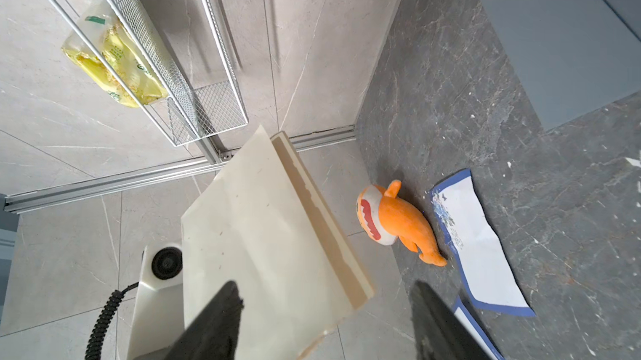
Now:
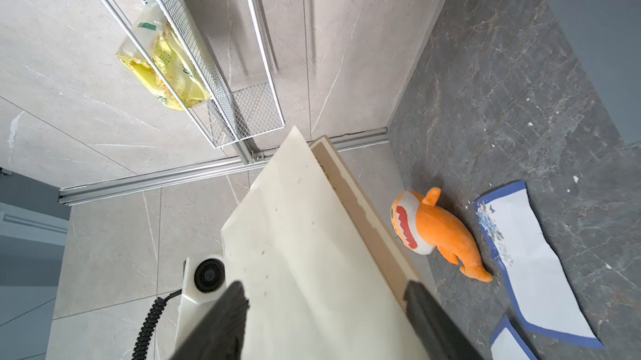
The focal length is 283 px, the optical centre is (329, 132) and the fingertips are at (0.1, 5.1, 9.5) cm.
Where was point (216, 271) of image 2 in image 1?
[174, 258]
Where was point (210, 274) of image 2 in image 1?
[168, 262]
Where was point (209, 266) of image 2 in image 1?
[167, 254]
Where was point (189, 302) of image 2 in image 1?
[146, 289]
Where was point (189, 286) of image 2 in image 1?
[146, 273]
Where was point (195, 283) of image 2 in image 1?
[153, 271]
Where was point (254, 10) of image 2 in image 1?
[209, 5]
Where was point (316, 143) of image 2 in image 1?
[275, 137]
